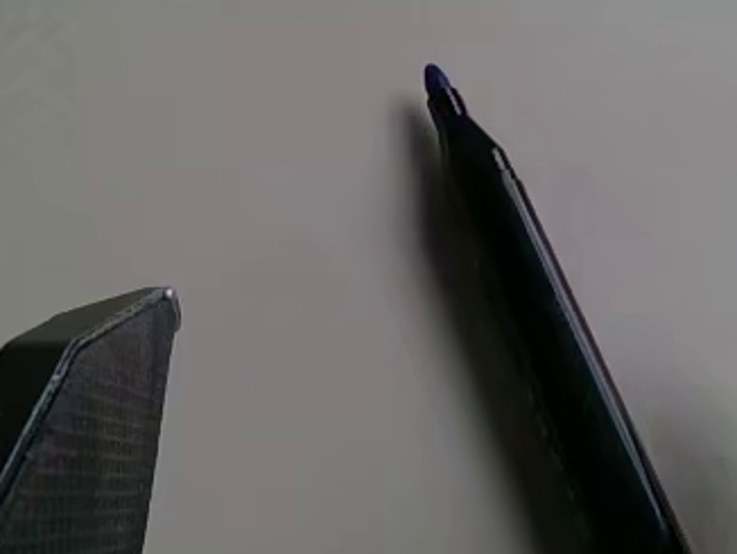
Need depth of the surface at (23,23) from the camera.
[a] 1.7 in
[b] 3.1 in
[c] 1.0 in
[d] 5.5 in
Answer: d
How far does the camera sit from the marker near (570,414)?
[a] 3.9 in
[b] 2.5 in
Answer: a
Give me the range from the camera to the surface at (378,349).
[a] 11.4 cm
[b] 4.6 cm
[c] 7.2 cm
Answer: a
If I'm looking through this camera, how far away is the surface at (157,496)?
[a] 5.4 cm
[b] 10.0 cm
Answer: b
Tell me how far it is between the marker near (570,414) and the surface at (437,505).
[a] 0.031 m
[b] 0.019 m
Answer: b
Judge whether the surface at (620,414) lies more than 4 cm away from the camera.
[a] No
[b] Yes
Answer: b
